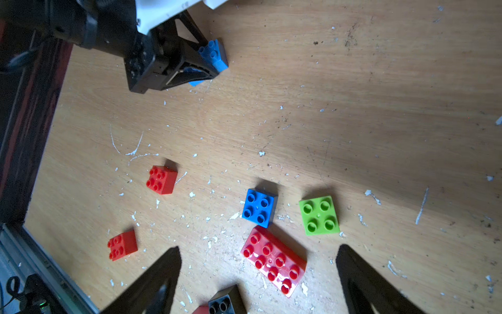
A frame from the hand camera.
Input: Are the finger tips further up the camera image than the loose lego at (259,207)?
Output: No.
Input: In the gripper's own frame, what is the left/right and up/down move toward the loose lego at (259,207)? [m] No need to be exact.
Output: Go 0.01 metres right and 0.04 metres down.
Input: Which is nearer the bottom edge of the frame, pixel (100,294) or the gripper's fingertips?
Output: Pixel (100,294) is closer to the bottom edge than the gripper's fingertips.
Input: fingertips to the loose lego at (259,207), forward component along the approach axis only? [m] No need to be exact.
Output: That'd be 0.09 metres.
